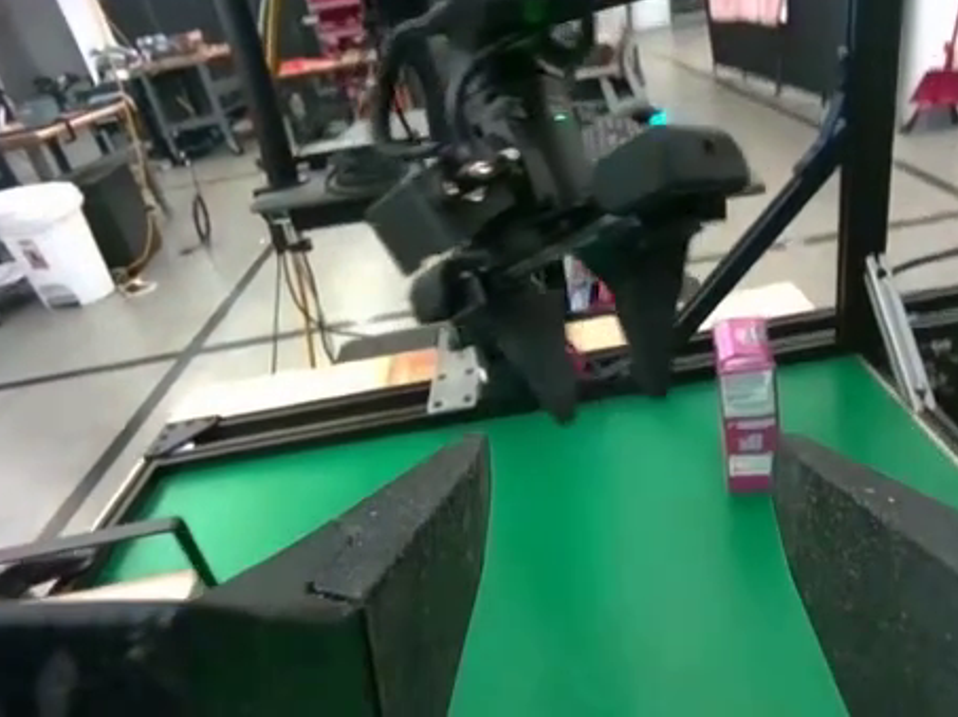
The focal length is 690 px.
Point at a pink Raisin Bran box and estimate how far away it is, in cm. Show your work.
Location: (745, 366)
Edge pixels: (741, 317), (756, 488)
Size in pixels = √((756 - 741)² + (488 - 317)²) = 172 px
Actual size ≈ 13.5 cm
Distance from the camera = focal length × actual size / size in pixels = 690 × 13.5 / 172 = 54.2 cm
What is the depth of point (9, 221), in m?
3.216
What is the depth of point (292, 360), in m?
2.680
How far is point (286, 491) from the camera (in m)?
0.636
